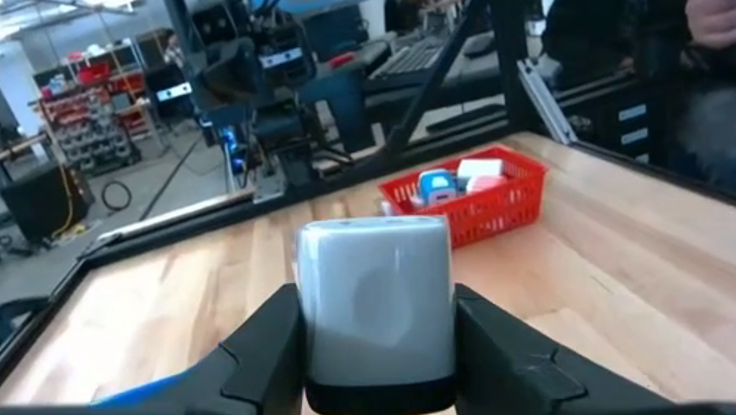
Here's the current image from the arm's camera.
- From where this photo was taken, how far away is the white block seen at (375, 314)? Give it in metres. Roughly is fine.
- 0.09 metres
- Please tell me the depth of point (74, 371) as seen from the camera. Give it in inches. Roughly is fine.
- 18 inches
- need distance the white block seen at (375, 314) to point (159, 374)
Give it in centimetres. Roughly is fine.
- 41 centimetres
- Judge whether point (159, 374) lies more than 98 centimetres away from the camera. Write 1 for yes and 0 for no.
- 0
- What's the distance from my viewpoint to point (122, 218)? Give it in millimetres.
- 3685 millimetres
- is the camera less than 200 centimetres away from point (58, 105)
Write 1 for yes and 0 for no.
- 0
